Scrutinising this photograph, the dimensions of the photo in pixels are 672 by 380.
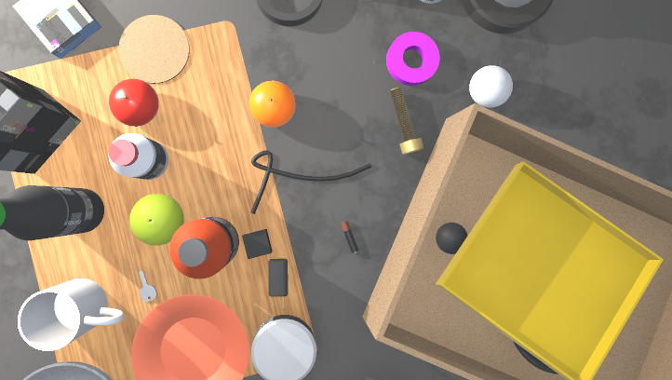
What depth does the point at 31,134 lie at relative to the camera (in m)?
0.617

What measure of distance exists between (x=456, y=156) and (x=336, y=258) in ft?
0.727

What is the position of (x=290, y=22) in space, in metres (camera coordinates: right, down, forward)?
(-0.062, -0.229, 0.714)

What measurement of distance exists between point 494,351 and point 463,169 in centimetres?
25.6

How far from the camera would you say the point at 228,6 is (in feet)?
2.371

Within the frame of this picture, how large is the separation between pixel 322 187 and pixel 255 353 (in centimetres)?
23.5

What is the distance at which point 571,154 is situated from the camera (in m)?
0.636

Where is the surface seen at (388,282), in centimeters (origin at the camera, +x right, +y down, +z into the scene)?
(6.6, 11.6, 66.3)

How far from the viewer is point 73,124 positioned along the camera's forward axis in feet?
2.269

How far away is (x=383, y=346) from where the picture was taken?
729mm

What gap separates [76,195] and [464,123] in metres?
0.477

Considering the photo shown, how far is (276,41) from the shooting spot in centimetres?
72.7

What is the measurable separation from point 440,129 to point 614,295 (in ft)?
1.021

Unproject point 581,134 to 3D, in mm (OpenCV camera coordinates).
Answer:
(352, -80, 757)

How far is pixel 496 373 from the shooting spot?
0.706m

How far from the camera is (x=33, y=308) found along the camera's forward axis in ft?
2.079

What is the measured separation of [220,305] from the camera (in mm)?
695
